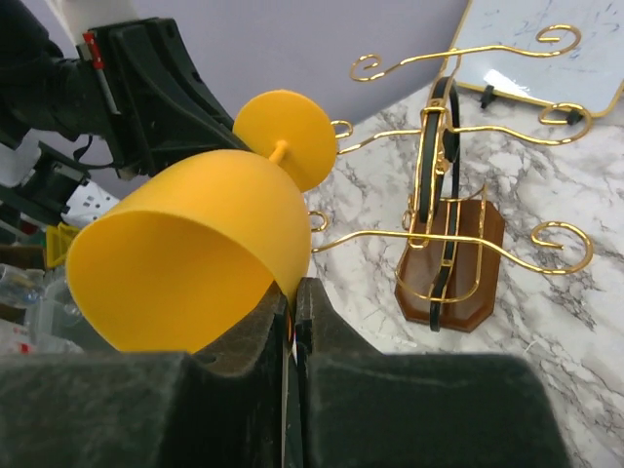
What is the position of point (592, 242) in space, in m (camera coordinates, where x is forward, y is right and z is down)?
(0.524, 0.384, 0.009)

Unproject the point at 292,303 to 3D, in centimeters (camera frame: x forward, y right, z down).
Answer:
(12.1, -0.7, 2.1)

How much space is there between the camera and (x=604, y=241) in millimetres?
519

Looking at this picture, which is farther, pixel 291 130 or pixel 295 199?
pixel 291 130

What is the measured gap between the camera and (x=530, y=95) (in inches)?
25.54

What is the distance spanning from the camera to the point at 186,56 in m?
0.270

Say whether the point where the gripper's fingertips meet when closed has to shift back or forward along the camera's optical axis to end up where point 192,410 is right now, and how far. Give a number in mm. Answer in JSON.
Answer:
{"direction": "back", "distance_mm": 116}

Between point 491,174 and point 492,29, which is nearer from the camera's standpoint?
point 491,174

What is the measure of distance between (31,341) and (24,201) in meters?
0.305

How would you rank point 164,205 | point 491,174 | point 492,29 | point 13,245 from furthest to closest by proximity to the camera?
point 13,245 > point 492,29 > point 491,174 > point 164,205

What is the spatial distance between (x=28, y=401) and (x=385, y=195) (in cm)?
68.4

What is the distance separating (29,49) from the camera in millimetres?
257

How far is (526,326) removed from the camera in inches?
19.72

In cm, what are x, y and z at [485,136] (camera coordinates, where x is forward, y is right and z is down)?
(67.7, 30.4, -17.5)

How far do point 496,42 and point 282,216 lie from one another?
2.377 ft

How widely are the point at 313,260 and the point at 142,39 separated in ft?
1.586

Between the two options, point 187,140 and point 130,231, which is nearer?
point 130,231

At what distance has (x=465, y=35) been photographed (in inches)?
28.30

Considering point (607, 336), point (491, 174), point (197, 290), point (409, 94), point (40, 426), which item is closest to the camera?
point (40, 426)

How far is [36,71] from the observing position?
0.872 ft

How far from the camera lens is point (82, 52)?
230 mm

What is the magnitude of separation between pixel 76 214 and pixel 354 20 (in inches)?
22.35

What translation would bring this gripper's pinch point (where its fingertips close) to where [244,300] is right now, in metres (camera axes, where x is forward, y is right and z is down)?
(0.028, -0.025, 0.012)

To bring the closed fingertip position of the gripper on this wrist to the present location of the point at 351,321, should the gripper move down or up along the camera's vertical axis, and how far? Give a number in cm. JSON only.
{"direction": "down", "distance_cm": 11.4}

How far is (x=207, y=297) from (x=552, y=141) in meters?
0.654

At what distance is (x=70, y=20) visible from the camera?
0.228 m

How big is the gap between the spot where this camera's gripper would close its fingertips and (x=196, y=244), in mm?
58
